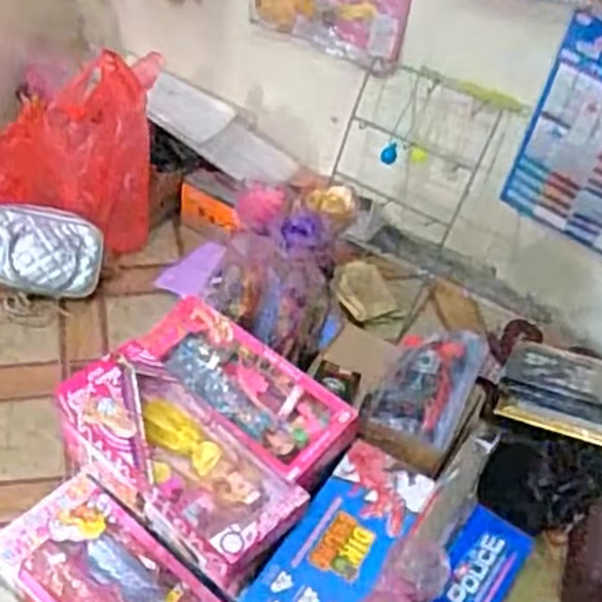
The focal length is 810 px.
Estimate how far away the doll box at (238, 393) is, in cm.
113.4
